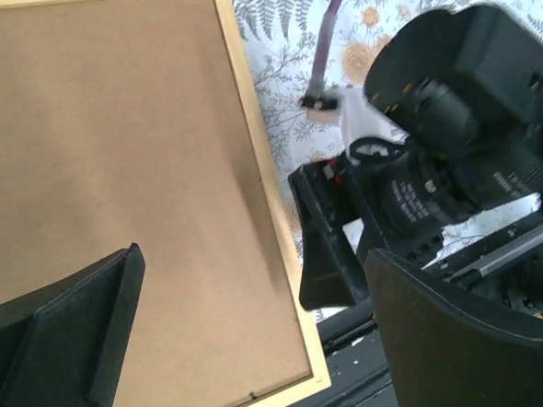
(1) The backing board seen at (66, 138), relative to the gripper: left side or right side?
Solution: To grasp the backing board, the jaws have to slide left.
(2) How far away along the pointing direction is the backing board from the gripper fingertips? Give it in cm.
Solution: The approach-axis offset between the TCP and the backing board is 17.1 centimeters.
